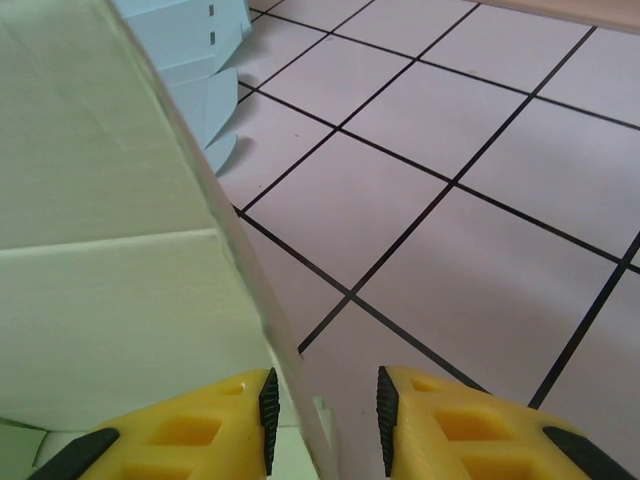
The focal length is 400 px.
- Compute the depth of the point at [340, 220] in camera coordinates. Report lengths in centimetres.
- 25.0 cm.
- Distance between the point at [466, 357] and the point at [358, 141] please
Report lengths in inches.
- 6.6 in.
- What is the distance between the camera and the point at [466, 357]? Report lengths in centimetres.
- 18.9 cm.
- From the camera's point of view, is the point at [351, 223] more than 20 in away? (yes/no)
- No.
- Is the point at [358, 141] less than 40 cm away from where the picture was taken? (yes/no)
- Yes.
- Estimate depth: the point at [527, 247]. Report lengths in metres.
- 0.215 m.
